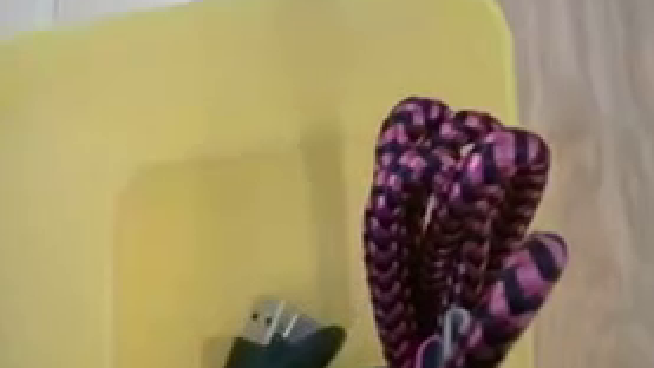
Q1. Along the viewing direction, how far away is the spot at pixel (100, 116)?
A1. About 230mm

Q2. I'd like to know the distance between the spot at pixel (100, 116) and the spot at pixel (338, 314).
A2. About 95mm

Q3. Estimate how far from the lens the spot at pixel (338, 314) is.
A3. About 197mm

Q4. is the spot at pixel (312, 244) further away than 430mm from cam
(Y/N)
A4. N

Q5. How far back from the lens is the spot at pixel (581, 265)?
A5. About 185mm

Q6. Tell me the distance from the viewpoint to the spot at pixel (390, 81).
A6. About 209mm

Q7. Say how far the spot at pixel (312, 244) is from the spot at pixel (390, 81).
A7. About 48mm

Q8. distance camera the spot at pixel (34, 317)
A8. About 223mm

